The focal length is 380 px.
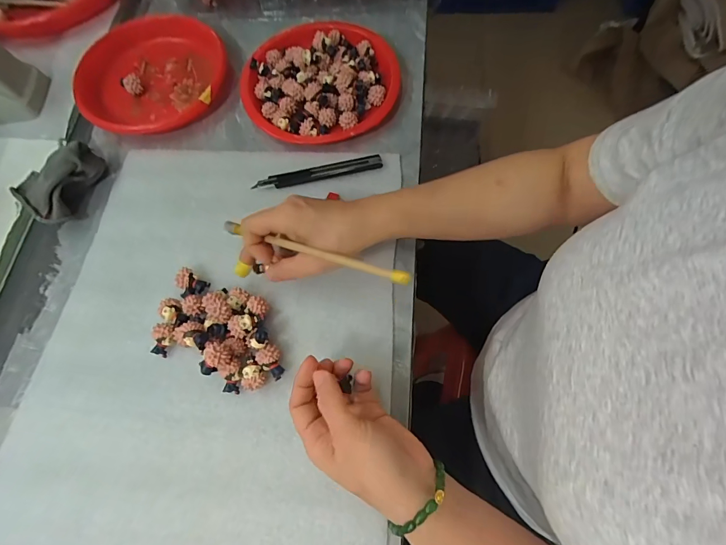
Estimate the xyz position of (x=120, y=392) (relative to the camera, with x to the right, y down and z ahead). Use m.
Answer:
(-0.220, 0.109, 0.342)

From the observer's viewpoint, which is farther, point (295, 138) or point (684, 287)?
point (295, 138)

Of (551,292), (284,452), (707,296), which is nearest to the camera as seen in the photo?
(707,296)

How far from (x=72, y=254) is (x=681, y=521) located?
0.520 meters

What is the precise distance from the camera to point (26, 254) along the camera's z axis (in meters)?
0.397

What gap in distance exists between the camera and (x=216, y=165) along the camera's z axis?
1.378 feet

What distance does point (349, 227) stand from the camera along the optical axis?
0.309 meters

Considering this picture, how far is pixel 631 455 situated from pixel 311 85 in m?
0.419

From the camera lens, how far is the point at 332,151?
0.416 meters

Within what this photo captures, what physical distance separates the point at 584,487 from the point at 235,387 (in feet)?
0.868

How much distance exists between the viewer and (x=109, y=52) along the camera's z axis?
0.468m

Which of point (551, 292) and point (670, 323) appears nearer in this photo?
point (670, 323)

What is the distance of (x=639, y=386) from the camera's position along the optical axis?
20.3cm

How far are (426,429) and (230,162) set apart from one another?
422mm

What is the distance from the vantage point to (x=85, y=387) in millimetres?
346

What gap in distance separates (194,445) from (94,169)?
0.309m

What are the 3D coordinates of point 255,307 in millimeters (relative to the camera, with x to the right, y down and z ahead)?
(-98, 32, 343)

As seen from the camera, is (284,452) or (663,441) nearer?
(663,441)

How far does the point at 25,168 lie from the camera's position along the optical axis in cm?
43.7

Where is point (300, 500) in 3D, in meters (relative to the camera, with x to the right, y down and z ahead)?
(-0.051, 0.183, 0.303)

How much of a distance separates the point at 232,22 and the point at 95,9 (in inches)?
8.92

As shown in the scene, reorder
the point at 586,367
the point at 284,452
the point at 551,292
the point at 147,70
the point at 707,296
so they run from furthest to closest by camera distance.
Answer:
the point at 147,70, the point at 284,452, the point at 551,292, the point at 586,367, the point at 707,296

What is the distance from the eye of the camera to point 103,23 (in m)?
0.517
